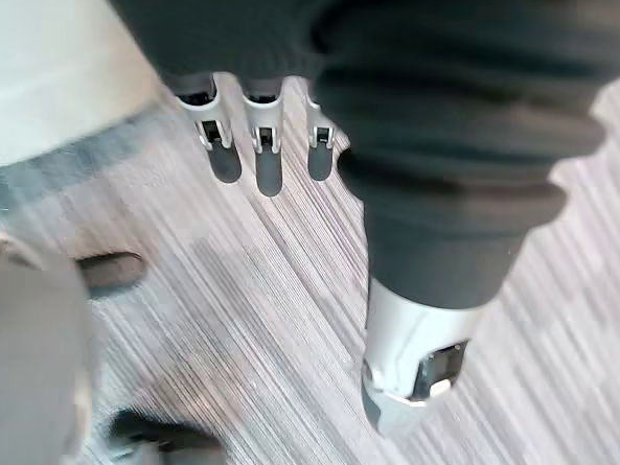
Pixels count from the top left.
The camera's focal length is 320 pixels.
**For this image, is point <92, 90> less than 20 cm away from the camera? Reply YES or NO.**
NO

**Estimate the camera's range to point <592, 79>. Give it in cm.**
7.3 cm

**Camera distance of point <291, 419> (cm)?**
55.4 cm

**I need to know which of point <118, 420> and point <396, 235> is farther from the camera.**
Point <118, 420>

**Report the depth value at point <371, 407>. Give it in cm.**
14.3 cm

